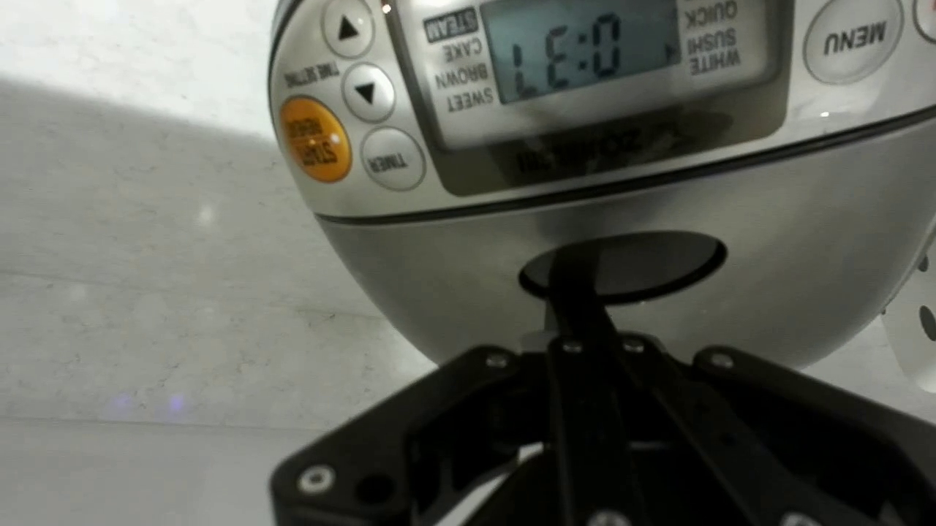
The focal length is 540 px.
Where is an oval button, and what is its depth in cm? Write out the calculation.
Position in the image: (313, 130)
Edge pixels: (297, 97), (335, 181)
Apparent size = sqrt((335 - 297)^2 + (181 - 97)^2) = 92 px
True size ≈ 2.5 cm
Distance = focal length * true size / apparent size = 540 * 2.5 / 92 = 14.7 cm
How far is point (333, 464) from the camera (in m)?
0.088
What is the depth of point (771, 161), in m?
0.132
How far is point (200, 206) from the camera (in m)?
0.481
